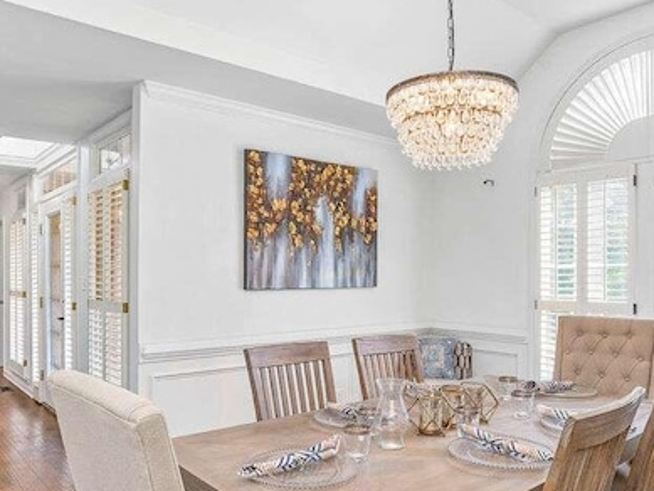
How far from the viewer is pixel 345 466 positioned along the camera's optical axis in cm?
166

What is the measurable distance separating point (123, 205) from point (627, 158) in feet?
10.9

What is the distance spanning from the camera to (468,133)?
232 centimetres

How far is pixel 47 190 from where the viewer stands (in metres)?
5.99

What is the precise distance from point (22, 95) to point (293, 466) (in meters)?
3.15

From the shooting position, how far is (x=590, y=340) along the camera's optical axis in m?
2.94

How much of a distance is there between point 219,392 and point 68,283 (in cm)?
238

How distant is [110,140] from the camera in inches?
166

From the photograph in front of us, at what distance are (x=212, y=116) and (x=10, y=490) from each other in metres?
2.68

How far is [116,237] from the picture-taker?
12.7 ft

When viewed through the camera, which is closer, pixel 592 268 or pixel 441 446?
pixel 441 446

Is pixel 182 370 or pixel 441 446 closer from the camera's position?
pixel 441 446

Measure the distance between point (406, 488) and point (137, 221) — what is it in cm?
244

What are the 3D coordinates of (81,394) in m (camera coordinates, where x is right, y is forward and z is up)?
(-0.51, 1.17, -0.31)

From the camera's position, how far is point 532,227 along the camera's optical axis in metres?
4.15

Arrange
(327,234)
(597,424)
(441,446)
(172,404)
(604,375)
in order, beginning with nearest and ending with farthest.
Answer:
1. (597,424)
2. (441,446)
3. (604,375)
4. (172,404)
5. (327,234)

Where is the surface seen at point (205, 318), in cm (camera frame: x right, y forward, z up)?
(-78, 361, -47)

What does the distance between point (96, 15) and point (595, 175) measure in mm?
3157

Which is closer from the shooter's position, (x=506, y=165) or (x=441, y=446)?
(x=441, y=446)

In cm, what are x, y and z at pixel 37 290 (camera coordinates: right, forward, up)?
(-315, 617, -49)

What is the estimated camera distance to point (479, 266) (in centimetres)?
452

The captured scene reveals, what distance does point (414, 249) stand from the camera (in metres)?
4.91

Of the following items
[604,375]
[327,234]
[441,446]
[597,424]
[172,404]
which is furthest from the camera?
[327,234]
